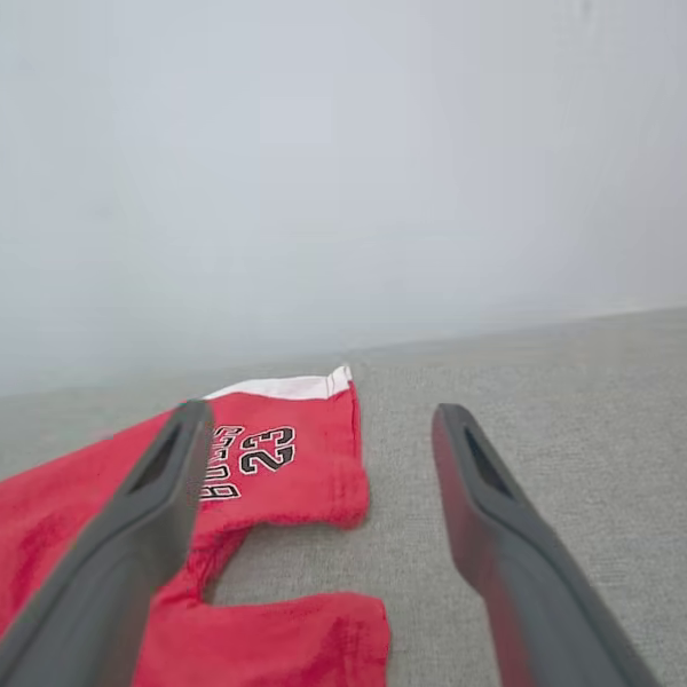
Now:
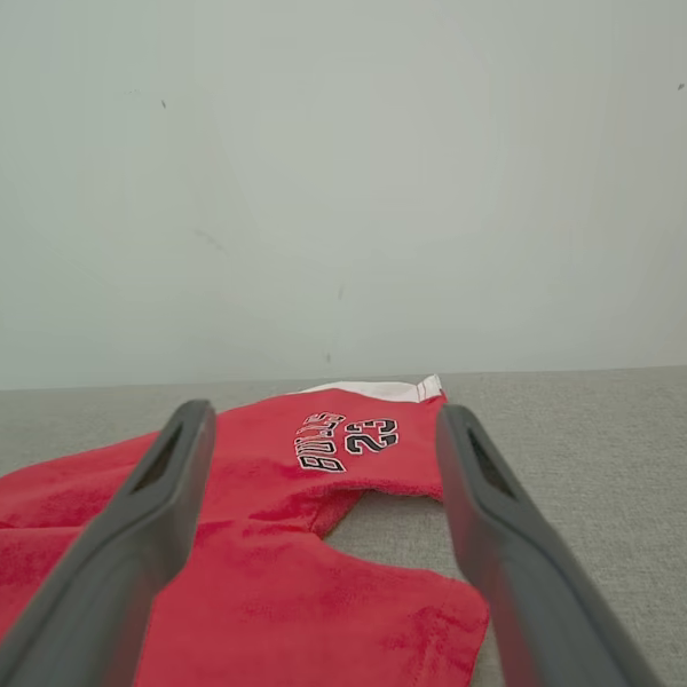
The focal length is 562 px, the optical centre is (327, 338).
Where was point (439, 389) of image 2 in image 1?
[348, 381]
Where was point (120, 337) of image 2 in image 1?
[30, 329]
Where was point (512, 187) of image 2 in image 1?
[418, 134]
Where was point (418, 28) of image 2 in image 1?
out of view
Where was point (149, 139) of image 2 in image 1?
[17, 115]
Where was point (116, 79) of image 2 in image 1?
out of view
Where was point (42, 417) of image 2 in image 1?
out of view
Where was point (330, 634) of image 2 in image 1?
out of view
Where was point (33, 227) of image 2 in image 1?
out of view
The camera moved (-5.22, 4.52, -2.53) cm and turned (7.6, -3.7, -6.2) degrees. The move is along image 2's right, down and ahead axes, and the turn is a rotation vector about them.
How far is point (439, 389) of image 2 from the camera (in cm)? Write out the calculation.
Match in image 1: (348, 381)
Lens distortion: small
With the camera's turn undone = (348, 381) rotated by (-7.6, 3.7, 6.2) degrees = (376, 462)
Shift in y = 462 - 389 = 73 px
Pixels from centre = 462 - 338 = 124 px
Depth = (focal length × move down - pixels from centre × move ahead) / shift = (562 × 4.52 - 124 × (-2.53)) / 73 = (2540.24 - (-313.72)) / 73 = 2853.96 / 73 = 39.1 cm
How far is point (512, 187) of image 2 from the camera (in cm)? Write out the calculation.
Match in image 1: (418, 134)
Lens distortion: small
With the camera's turn undone = (418, 134) rotated by (-7.6, 3.7, 6.2) degrees = (469, 225)
Shift in x = 469 - 512 = -43 px
Pixels from centre = 469 - 327 = 142 px
Depth = (focal length × move right - pixels from centre × move ahead) / shift = (562 × (-5.22) - 142 × (-2.53)) / (-43) = (-2933.64 - (-359.26)) / (-43) = -2574.38 / (-43) = 59.9 cm
